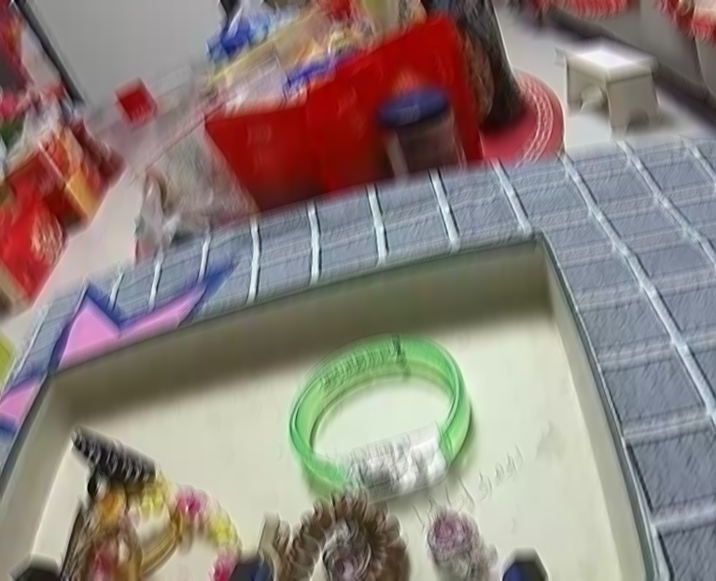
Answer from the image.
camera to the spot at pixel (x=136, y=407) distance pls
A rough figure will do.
30 cm

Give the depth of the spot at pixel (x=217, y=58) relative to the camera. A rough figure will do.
102 cm

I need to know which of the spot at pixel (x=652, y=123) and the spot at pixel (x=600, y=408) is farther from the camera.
The spot at pixel (x=652, y=123)

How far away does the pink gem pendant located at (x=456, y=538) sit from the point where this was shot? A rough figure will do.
17 cm

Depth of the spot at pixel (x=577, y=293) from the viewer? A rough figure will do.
26 cm

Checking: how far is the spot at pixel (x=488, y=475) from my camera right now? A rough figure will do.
20 cm

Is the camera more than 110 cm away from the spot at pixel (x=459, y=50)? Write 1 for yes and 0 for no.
0

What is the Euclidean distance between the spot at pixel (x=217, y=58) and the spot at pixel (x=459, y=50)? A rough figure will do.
52 cm

